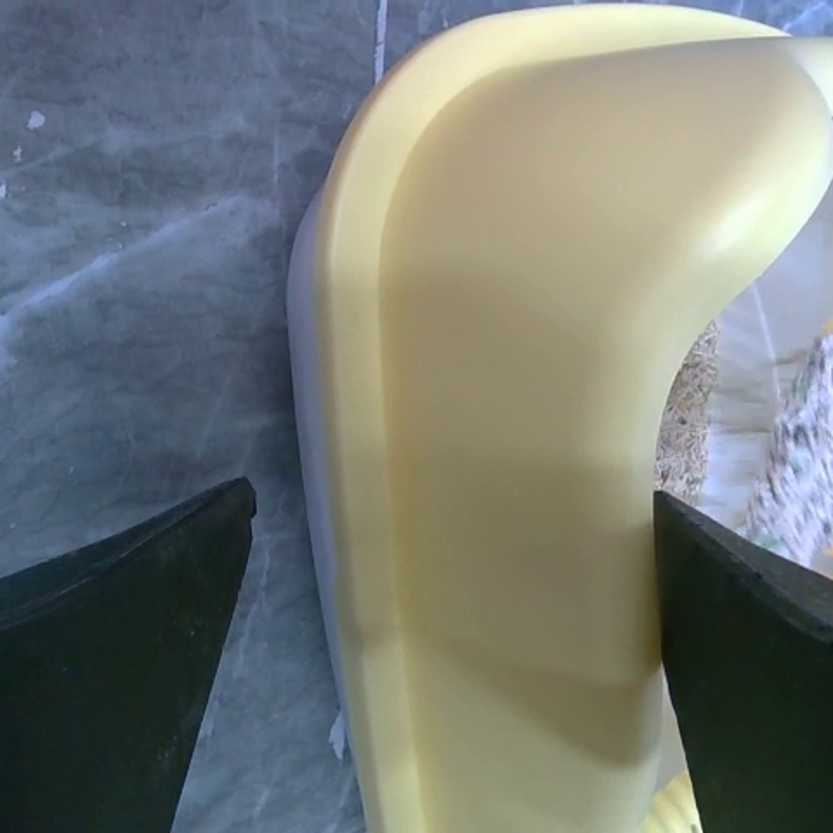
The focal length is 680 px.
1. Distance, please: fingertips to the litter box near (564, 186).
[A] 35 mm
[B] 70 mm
[B] 70 mm
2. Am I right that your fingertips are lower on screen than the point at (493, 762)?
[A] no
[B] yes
[A] no
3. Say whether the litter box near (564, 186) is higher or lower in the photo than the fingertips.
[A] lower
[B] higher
[B] higher
